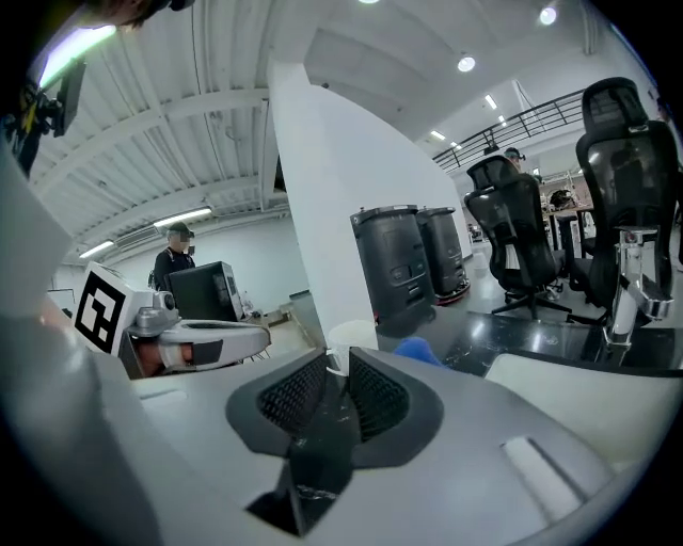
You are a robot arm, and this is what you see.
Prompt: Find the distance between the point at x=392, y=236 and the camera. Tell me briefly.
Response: The point at x=392, y=236 lies at roughly 1075 mm from the camera.

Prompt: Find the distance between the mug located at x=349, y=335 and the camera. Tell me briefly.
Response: The mug located at x=349, y=335 lies at roughly 255 mm from the camera.

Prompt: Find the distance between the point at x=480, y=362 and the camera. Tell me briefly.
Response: The point at x=480, y=362 lies at roughly 188 mm from the camera.

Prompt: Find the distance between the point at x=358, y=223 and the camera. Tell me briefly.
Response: The point at x=358, y=223 lies at roughly 1110 mm from the camera.

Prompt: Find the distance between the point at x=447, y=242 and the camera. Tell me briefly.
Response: The point at x=447, y=242 lies at roughly 1487 mm from the camera.

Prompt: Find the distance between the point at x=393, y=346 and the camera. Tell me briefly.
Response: The point at x=393, y=346 lies at roughly 313 mm from the camera.

